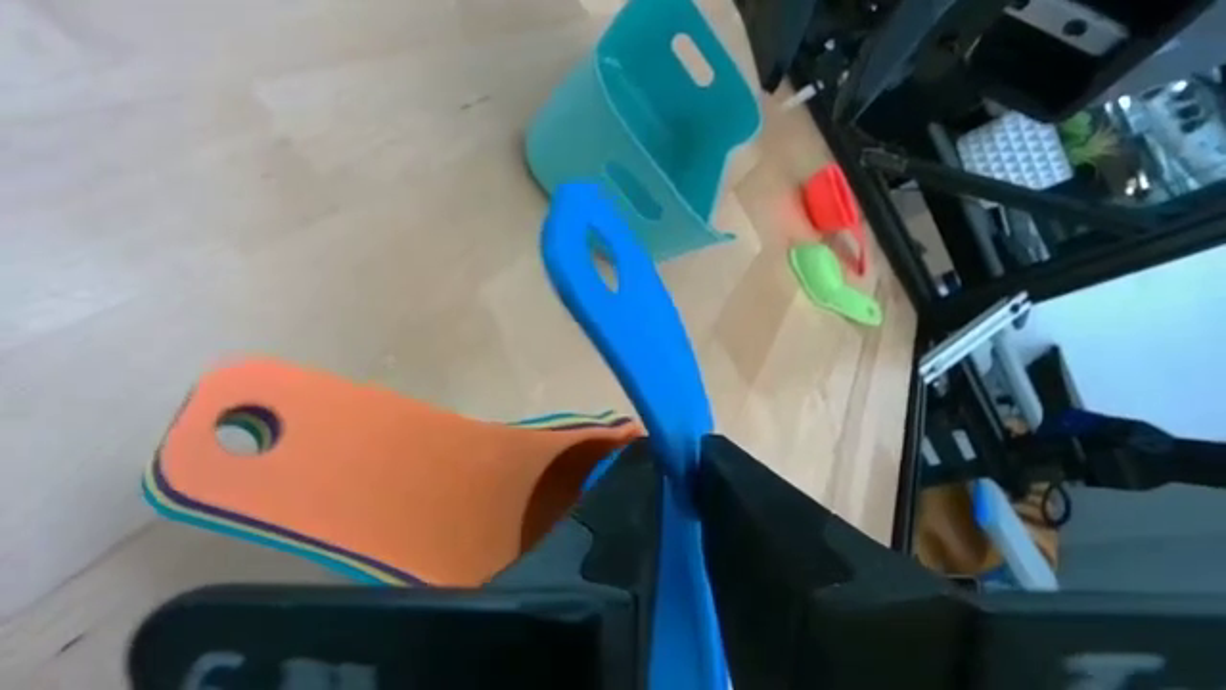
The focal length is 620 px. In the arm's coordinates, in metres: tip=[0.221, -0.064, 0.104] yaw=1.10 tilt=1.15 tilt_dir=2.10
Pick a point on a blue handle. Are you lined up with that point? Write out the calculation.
Blue handle: pixel (623, 326)
Going straight down, the gripper lands at: (504, 505)
Offset right in the image ≈ -0.024 m (measured in the arm's xy plane; from this camera angle, the point appears right of the landing spot)
Offset up in the image ≈ 0.012 m
Image right, in the arm's axes = (cos(yaw), sin(yaw)) = (cos(1.10), sin(1.10)) = (0.454, 0.891)
Image up, in the arm's axes = (-sin(yaw), cos(yaw)) = (-0.891, 0.454)
Move = offset right · image right + offset up · image up = -0.024 · (0.454, 0.891) + 0.012 · (-0.891, 0.454) = (-0.022, -0.016) m
Goal = tip + move = (0.221, -0.064) + (-0.022, -0.016) = (0.199, -0.080) m
Length of the move = √((-0.022)² + (-0.016)²) = 0.027 m
Lined up (within 0.02 m)? 0.027 ≥ 0.02, so no
